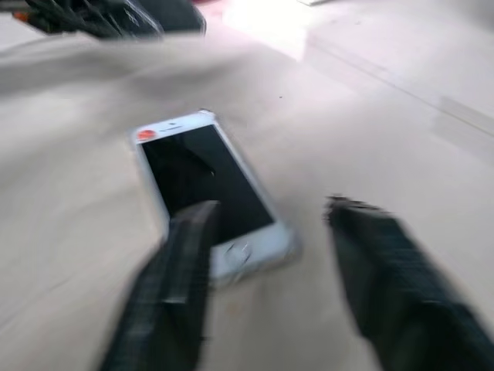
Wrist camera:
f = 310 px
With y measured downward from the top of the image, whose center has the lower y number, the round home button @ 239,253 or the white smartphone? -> the white smartphone
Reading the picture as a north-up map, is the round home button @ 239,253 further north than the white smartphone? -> no
